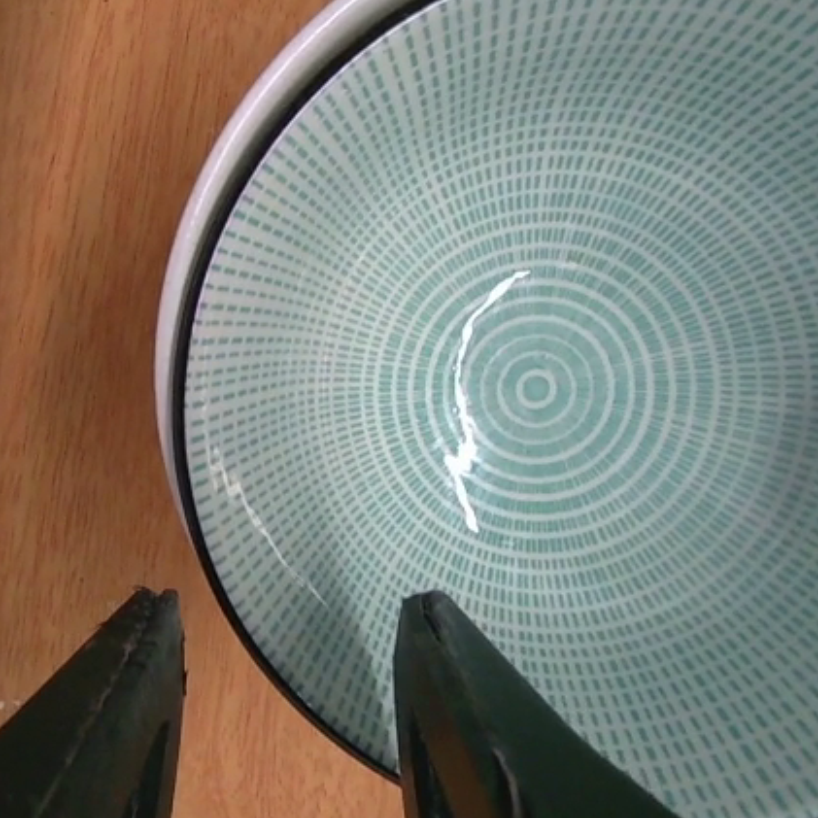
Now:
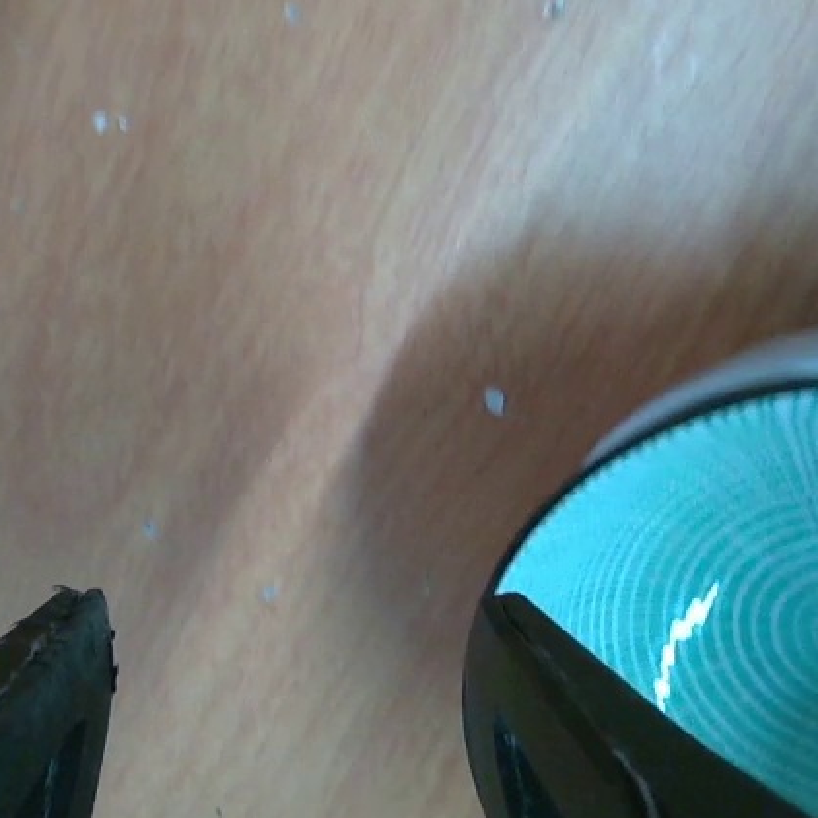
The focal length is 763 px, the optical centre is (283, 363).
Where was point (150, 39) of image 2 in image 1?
[22, 644]
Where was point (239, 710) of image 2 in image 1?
out of view
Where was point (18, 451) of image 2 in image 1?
out of view
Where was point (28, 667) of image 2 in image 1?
on the gripper
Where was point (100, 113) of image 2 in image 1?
out of view
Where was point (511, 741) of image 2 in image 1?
on the gripper
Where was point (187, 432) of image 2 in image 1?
out of view
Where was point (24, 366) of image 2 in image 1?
out of view
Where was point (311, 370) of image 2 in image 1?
out of view
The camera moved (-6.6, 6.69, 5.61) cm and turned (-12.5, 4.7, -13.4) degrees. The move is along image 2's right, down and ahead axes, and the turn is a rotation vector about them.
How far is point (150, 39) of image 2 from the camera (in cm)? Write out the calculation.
Same point in image 1: (22, 644)
Lens distortion: small
Corrected for the turn = (22, 644) rotated by (12.5, -4.7, 13.4) degrees = (-75, 401)
Disparity in y = 401 - 39 = 362 px
Pixels from centre = 401 - 363 = 38 px
Depth = (focal length * move down - pixels from centre * move ahead) / disparity = (763 * 6.69 - 38 * 5.61) / 362 = (5104.47 - 213.18) / 362 = 4891.29 / 362 = 13.5 cm
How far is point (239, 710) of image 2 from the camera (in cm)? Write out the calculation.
Same point in image 1: out of view, so can't triangulate
Depth by eye ~ 17.4 cm
